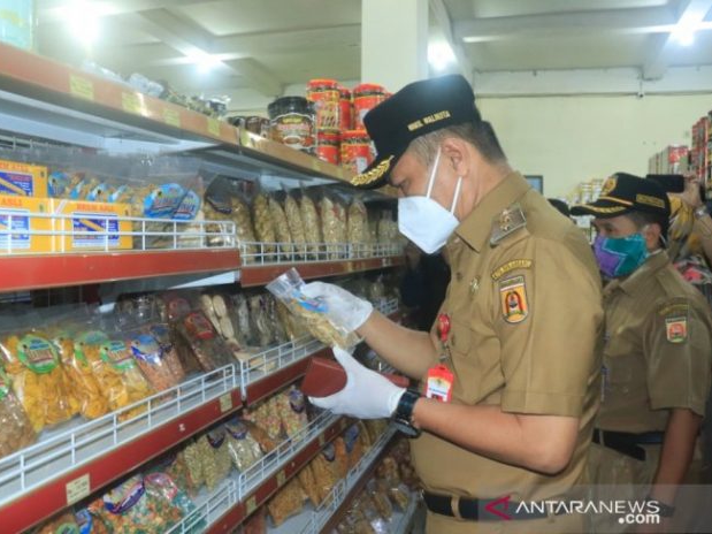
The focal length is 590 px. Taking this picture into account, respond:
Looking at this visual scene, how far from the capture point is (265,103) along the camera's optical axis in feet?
36.3

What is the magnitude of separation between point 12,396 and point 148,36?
26.3 ft

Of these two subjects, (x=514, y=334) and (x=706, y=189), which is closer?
(x=514, y=334)

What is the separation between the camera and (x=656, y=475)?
280 cm

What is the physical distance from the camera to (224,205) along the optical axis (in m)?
2.24

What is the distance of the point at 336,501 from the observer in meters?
2.92

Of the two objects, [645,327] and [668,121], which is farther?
[668,121]

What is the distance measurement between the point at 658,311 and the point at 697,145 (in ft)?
11.0

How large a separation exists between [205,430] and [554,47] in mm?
7850

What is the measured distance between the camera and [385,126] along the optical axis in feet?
6.00

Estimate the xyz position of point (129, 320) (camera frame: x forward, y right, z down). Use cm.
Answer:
(194, -75, 18)

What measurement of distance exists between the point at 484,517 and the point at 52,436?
1.18 m

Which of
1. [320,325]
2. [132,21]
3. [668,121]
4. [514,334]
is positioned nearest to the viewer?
[514,334]

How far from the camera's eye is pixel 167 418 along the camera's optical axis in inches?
64.4

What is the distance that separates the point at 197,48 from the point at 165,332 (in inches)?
289

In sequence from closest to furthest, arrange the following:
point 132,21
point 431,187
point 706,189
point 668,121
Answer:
point 431,187 < point 706,189 < point 132,21 < point 668,121

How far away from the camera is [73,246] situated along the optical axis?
1276 millimetres

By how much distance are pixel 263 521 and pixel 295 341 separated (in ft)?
2.75

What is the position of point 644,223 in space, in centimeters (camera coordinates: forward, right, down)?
(316, 155, -23)

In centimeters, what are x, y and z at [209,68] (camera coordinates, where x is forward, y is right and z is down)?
(971, -241, -327)

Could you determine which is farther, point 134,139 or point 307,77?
point 307,77

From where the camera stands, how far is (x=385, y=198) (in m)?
4.06

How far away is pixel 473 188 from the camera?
1.76m
